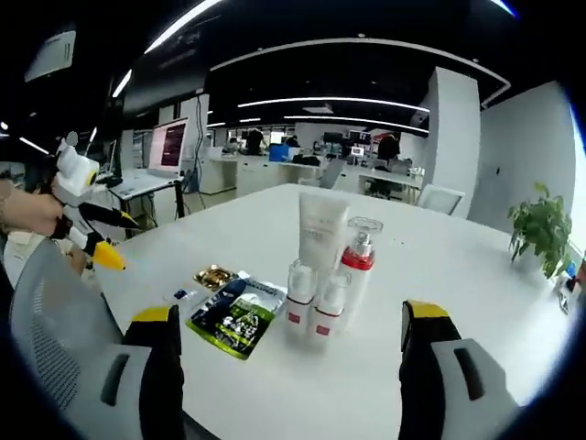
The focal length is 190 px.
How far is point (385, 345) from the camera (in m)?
0.213
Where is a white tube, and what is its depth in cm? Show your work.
Pixel: (322, 214)
Edge pixels: (300, 231), (345, 232)
Size in the image = √((345 − 300)² + (232 − 231)²) = 45 px
True size ≈ 5.4 cm
Distance = focal length × true size ÷ size in the image = 190 × 5.4 ÷ 45 = 22.8 cm
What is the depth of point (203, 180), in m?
3.529
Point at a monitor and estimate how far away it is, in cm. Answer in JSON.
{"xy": [168, 144], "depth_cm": 65.8}
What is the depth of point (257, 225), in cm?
60.6
